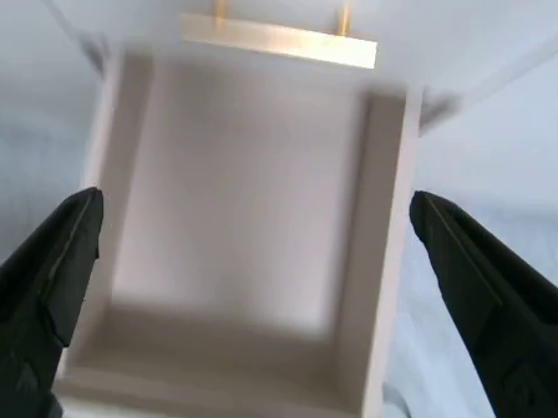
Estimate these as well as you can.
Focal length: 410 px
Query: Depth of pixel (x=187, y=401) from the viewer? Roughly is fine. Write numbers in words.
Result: Forty-three centimetres
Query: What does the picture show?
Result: A blurry view from above of an empty, open drawer-like compartment with a gold-toned bar handle at the top and dark gripper fingers at either side.
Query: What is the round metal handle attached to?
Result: The metal handle is a straight bar, not round, and it appears to be on the white front at the top.
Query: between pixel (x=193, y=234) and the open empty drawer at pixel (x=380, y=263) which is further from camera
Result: Pixel (x=193, y=234)
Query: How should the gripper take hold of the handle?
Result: Close the fingers around the middle of the bar, then pull or push gently in a straight line.
